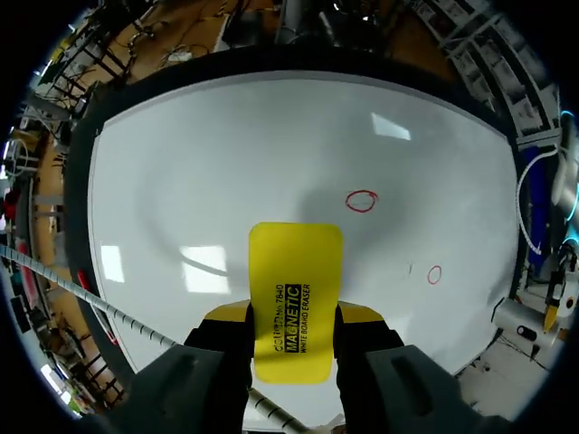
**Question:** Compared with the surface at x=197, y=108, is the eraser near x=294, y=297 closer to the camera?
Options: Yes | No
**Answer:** Yes

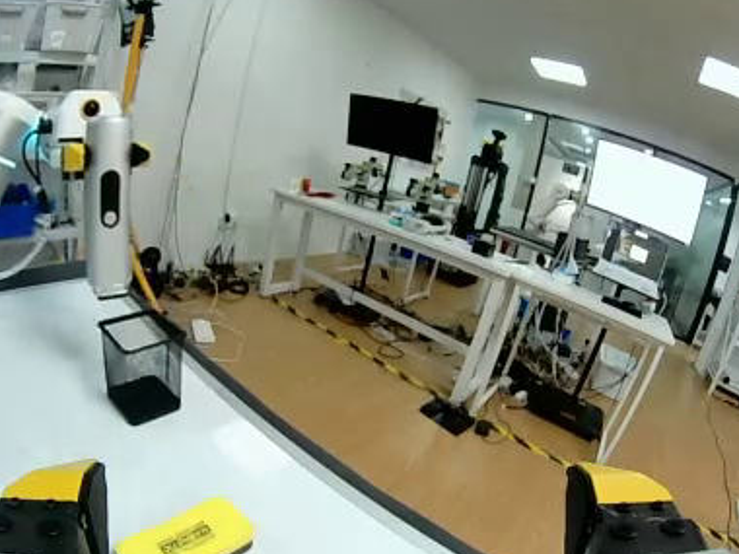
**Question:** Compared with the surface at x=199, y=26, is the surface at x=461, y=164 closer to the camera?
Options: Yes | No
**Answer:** No

